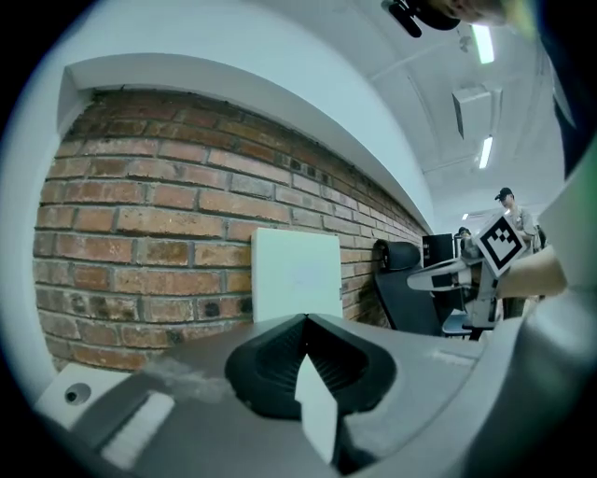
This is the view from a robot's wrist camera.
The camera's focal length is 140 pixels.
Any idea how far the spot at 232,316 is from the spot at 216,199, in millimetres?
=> Around 264 mm.
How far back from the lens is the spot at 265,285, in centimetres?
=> 26.6 cm or so.
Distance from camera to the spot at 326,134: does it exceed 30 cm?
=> yep
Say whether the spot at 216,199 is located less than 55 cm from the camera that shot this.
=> yep
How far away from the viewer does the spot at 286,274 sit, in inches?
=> 11.6 in or so.
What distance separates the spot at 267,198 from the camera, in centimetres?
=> 35.7 cm or so.
